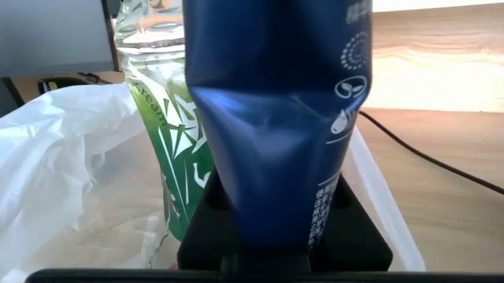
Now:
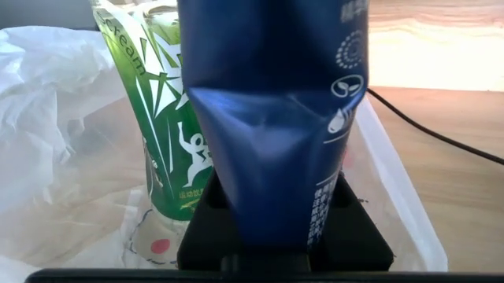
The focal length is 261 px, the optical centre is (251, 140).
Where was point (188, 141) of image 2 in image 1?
[202, 178]
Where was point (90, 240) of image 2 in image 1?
[114, 264]
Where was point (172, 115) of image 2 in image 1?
[188, 158]
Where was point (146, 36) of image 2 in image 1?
[168, 97]
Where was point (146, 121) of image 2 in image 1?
[166, 163]
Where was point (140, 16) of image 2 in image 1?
[164, 82]
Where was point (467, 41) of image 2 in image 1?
[457, 66]
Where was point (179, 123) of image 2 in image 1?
[195, 163]
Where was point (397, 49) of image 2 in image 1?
[392, 73]
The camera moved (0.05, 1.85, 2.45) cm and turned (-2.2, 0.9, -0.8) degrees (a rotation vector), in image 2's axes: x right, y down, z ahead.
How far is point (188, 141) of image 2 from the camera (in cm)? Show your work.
Same point in image 1: (202, 178)
Lens distortion: small
With the camera's turn undone = (202, 178) rotated by (2.2, -0.9, 0.8) degrees = (198, 167)
Parallax in y = 167 - 141 = 26 px
Pixels from centre = 167 - 140 = 27 px
Depth = (focal length * move down - pixels from centre * move ahead) / parallax = (261 * 1.85 - 27 * 2.45) / 26 = (482.85 - 66.15) / 26 = 416.7 / 26 = 16.0 cm
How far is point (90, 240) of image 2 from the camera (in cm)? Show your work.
Same point in image 1: (114, 264)
Lens distortion: small
With the camera's turn undone = (114, 264) rotated by (2.2, -0.9, 0.8) degrees = (109, 251)
Parallax in x = 109 - 90 = 19 px
Pixels from centre = 109 - 251 = -142 px
Depth = (focal length * move right - pixels from centre * move ahead) / parallax = (261 * 0.05 - (-142) * 2.45) / 19 = (13.05 - (-347.9)) / 19 = 360.95 / 19 = 19.0 cm
